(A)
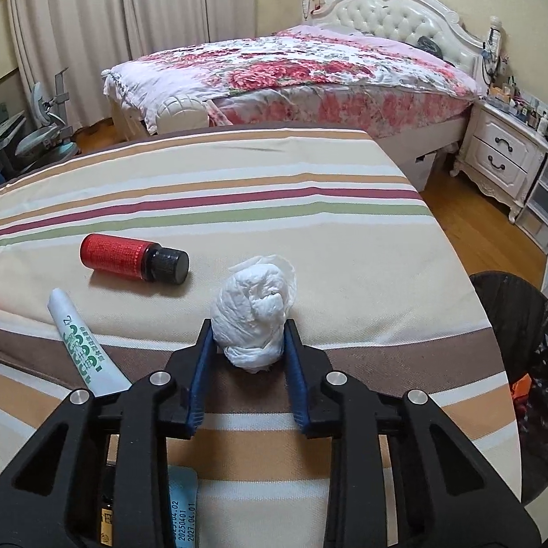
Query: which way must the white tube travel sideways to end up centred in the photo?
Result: right
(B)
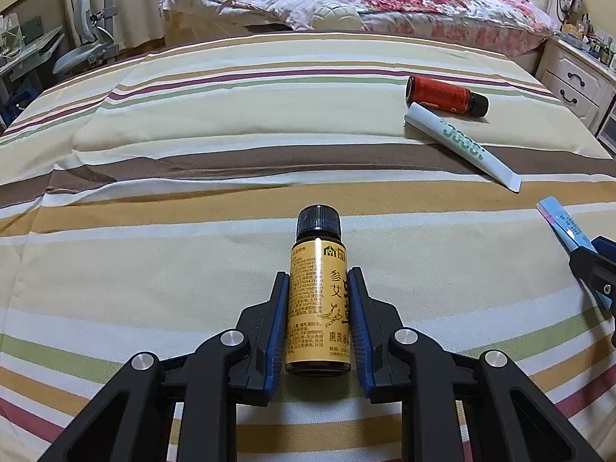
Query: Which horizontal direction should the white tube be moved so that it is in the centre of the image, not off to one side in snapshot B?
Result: left
